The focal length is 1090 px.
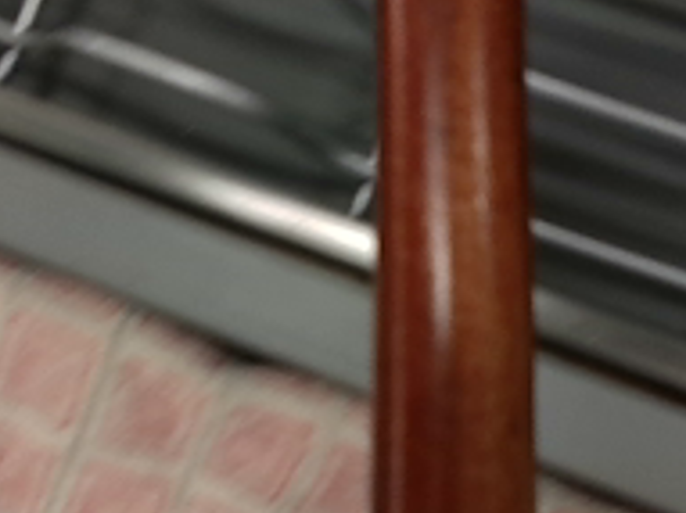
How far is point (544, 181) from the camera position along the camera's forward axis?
0.267 m

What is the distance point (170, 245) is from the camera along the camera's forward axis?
0.617 feet

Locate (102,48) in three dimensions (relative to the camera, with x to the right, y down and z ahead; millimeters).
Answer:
(-49, -43, 230)

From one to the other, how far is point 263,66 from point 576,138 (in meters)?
0.080

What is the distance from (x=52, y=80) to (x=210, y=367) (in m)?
0.111

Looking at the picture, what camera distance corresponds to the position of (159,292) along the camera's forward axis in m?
0.188

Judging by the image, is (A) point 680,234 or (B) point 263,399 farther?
(A) point 680,234

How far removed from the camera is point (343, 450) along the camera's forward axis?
0.207m

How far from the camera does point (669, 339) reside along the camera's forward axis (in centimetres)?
17.9

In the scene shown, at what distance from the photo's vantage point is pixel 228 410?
206 millimetres

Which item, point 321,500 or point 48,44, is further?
point 48,44

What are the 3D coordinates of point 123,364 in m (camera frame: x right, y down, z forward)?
(-0.041, 0.020, 0.203)

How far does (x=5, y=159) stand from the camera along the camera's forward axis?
19.3 cm

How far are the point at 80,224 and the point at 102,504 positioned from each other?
5.6cm

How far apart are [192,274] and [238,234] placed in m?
0.010

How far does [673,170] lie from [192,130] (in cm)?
11.9

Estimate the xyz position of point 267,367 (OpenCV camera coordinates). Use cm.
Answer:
(-1.4, 2.1, 20.8)

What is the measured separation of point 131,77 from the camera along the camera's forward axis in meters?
0.283

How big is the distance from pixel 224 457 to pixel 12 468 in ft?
0.132

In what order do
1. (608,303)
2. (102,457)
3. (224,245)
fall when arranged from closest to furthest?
(224,245) → (102,457) → (608,303)

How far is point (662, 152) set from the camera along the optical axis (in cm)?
26.4

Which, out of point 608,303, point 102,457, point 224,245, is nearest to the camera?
point 224,245

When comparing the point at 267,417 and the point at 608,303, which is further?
the point at 608,303
